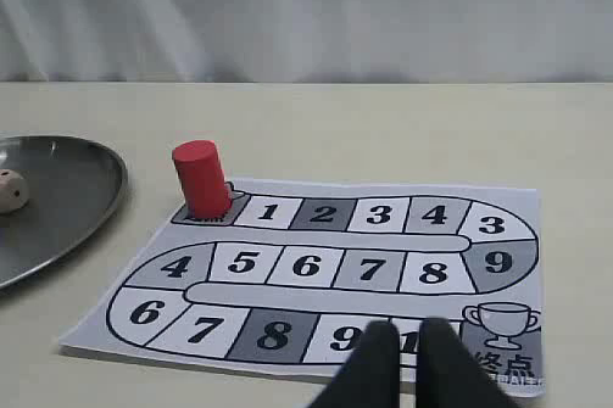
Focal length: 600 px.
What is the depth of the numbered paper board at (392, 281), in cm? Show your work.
Physical span ≈ 29.5 cm
Edges: (134, 259), (540, 294)
Apparent span = √((540 - 134)² + (294 - 259)²) = 408 px
Depth = focal length · physical span / apparent span = 600 · 29.5 / 408 = 43.4 cm
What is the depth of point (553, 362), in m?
0.348
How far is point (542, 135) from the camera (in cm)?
57.8
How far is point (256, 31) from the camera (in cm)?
70.1
